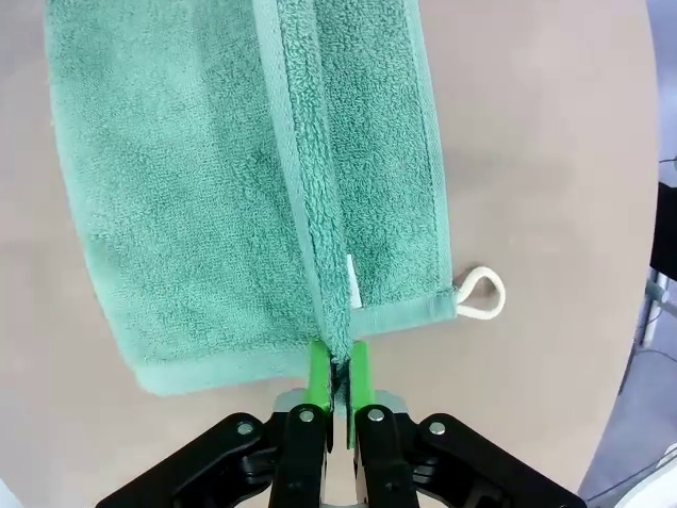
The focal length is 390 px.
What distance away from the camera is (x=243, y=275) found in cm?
17.4

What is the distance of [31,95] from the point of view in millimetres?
143

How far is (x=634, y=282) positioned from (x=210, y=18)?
30.7cm

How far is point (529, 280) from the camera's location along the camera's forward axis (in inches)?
8.08

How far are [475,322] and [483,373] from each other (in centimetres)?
4.0

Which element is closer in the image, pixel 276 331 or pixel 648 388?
pixel 276 331

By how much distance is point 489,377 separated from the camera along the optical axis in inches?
8.81

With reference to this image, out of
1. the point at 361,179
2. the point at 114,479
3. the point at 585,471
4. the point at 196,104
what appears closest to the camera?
the point at 196,104

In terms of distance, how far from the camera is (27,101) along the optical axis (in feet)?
0.472

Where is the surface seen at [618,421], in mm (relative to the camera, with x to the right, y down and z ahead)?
(1515, 892, 1529)

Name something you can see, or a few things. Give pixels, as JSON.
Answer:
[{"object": "hem band", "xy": [277, 126]}]

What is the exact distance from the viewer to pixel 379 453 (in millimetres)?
86

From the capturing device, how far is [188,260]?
0.555 feet

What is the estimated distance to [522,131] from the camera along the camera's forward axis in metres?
0.178

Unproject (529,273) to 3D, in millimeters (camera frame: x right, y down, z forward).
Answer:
(111, 11, 204)

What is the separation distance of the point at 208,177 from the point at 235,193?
0.047 feet

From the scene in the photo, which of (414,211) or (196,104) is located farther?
(414,211)

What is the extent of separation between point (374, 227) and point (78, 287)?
16.5cm
